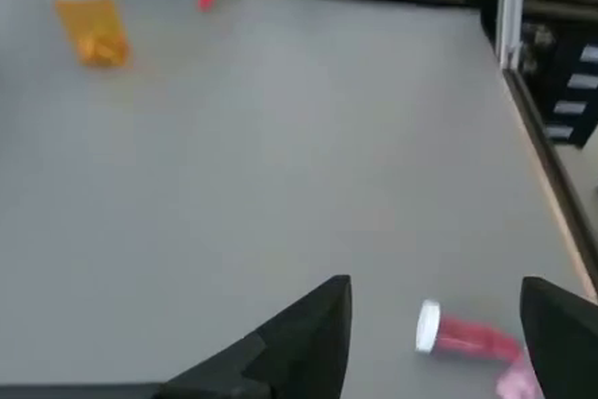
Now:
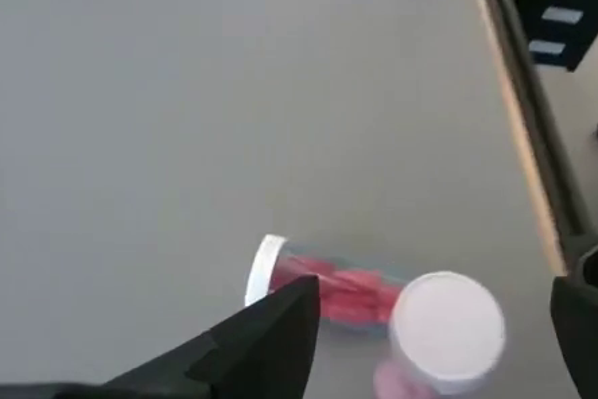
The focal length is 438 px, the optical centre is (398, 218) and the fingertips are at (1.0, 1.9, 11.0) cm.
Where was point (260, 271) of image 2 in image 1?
[428, 330]
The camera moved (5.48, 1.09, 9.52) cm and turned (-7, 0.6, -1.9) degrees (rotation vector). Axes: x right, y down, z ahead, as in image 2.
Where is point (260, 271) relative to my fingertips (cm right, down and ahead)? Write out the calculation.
Same point in image 1: (428, 330)
Lens distortion: small
Corrected for the turn = (428, 330) rotated by (7, -0.6, 1.9) degrees = (420, 275)
Disparity in x = 420 - 260 = 160 px
Pixels from centre = 420 - 398 = 22 px
Depth = (focal length * move right - pixels from centre * move ahead) / disparity = (438 * 5.48 - 22 * 9.52) / 160 = (2400.24 - 209.44) / 160 = 2190.8 / 160 = 13.7 cm
Right of the camera = (x - centre x) * depth / focal length = (260 - 398) * 13.7 / 438 = -4.3 cm
Down from the camera = (y - centre y) * depth / focal length = (271 - 218) * 13.7 / 438 = 1.7 cm
Offset = (right, down, depth) - fingertips = (-4.3, 1.7, 13.7) - (1.0, 1.9, 11.0) = (-5.3, -0.2, 2.7) cm
Between the fingers? no
